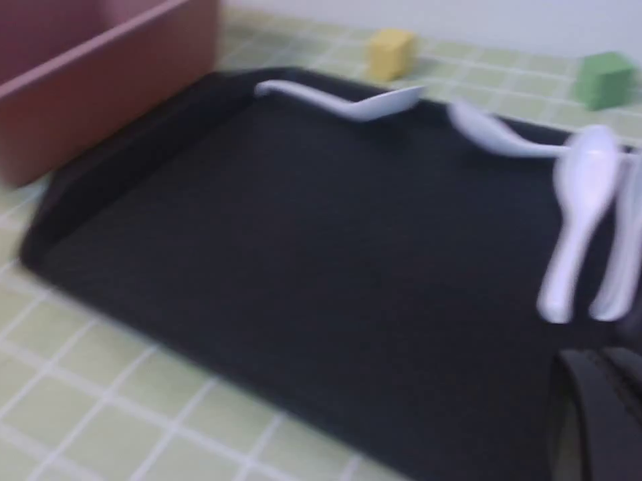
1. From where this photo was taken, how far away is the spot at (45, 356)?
about 372 mm
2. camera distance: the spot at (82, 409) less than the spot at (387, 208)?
yep
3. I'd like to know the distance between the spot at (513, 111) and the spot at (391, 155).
about 125 mm
